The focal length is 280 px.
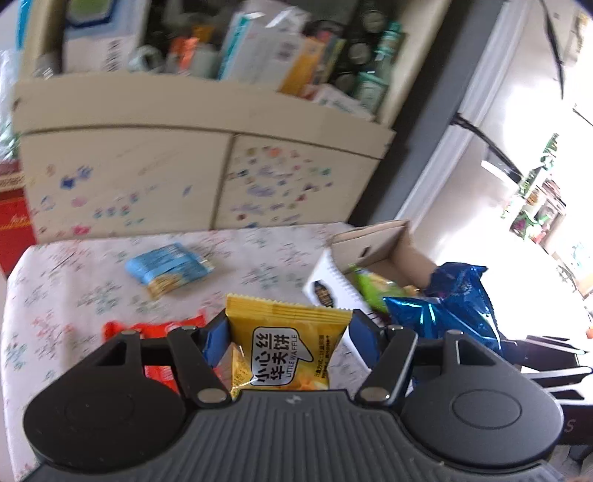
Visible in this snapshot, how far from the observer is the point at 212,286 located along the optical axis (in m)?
0.312

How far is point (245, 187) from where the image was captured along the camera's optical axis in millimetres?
368

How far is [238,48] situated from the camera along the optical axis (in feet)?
0.762

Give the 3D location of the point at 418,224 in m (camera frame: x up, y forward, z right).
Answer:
(0.045, 0.470, 0.230)

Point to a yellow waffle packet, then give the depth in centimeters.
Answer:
(285, 349), 12.4 centimeters

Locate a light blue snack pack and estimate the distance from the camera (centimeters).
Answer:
(167, 267), 28.8 centimeters

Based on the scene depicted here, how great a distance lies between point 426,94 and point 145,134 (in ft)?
1.577

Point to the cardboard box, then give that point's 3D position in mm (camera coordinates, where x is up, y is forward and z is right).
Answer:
(393, 237), at (17, 419, 160)

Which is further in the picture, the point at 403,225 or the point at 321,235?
the point at 321,235

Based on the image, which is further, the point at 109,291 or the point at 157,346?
the point at 109,291

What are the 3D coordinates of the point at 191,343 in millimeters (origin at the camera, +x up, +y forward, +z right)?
(-33, 86, -35)

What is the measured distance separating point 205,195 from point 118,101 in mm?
170

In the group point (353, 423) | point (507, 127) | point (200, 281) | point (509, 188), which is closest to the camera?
point (353, 423)

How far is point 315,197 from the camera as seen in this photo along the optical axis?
44.7cm

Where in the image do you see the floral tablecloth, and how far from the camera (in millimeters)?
(74, 282), 238 millimeters

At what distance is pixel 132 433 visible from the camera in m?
0.042

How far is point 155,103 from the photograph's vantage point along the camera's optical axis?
9.18 inches

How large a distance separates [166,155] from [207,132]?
0.177ft

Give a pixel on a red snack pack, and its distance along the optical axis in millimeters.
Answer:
(156,330), 210 millimeters

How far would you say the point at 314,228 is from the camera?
47.9 centimetres

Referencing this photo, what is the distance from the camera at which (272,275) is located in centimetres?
35.8

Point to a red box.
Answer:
(15, 219)

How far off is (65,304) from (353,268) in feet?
1.218
